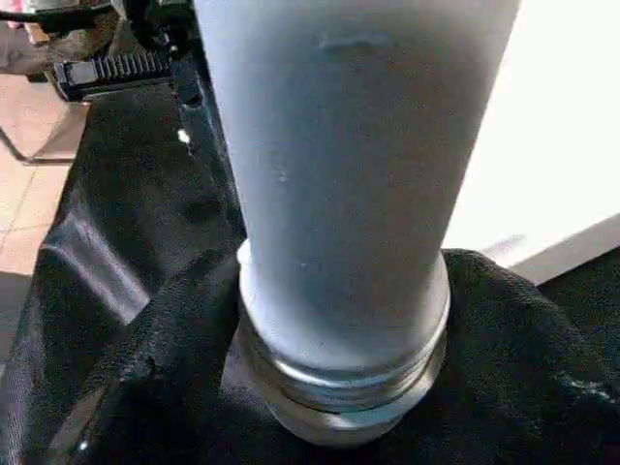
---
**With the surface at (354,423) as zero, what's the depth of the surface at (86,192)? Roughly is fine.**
9 cm.

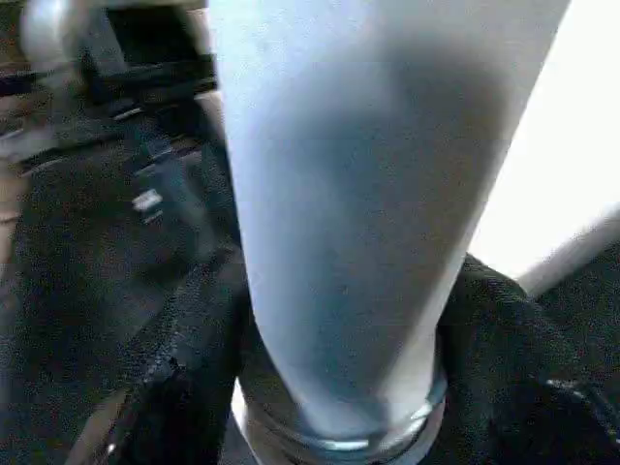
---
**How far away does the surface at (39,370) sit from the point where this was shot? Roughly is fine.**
12 cm.

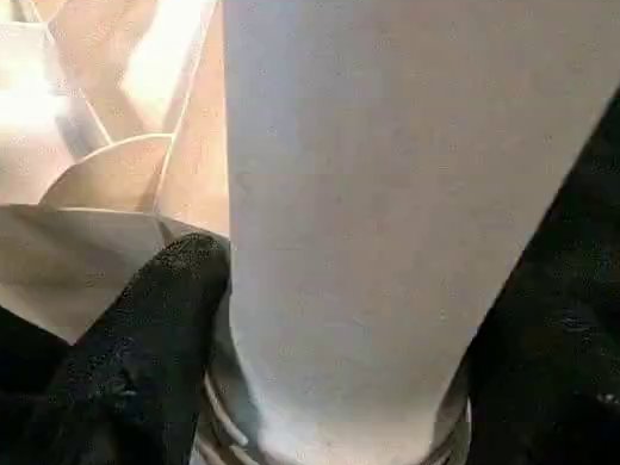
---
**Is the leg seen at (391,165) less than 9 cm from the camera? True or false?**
True.

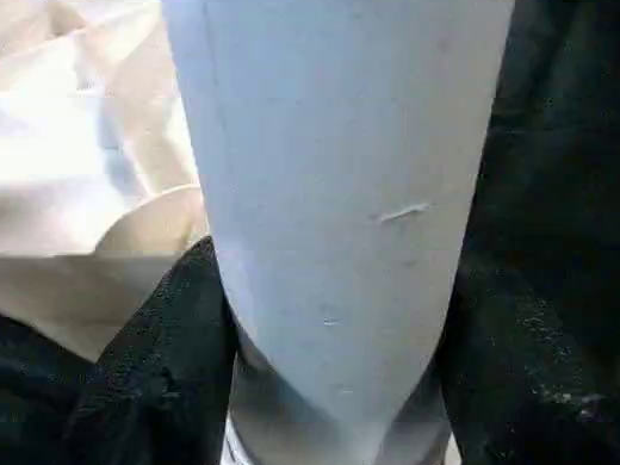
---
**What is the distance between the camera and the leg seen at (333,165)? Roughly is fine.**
5 cm.

